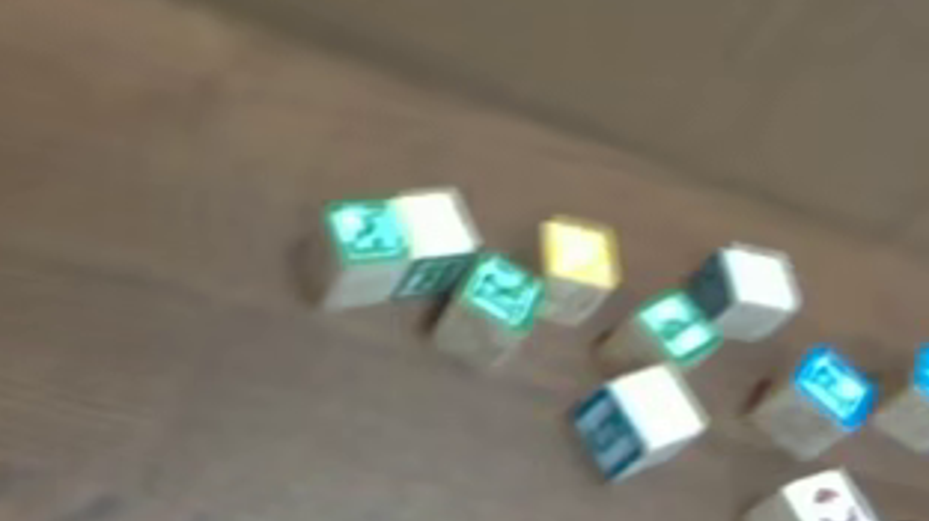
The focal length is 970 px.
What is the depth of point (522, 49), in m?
0.488
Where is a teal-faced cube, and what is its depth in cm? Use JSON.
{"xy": [483, 325], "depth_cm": 37.9}
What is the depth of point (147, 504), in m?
0.319
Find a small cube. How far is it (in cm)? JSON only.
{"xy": [635, 418], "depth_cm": 36.4}
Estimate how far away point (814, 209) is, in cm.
53.4
